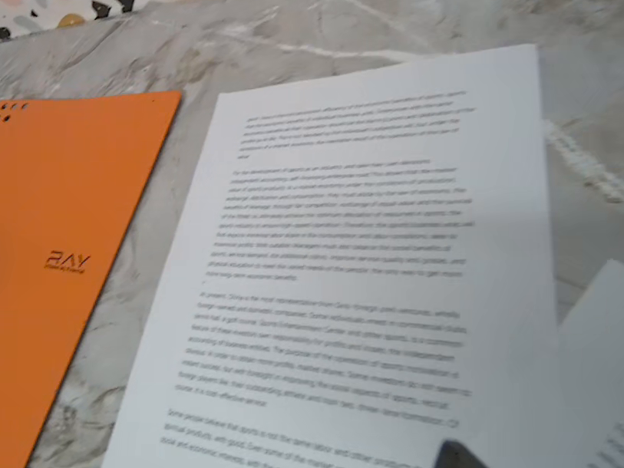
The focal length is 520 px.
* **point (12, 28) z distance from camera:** 61.0 cm
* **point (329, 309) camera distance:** 27.7 cm
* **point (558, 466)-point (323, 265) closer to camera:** point (558, 466)
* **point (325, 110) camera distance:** 34.4 cm
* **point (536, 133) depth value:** 29.1 cm
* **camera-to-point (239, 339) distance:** 28.3 cm
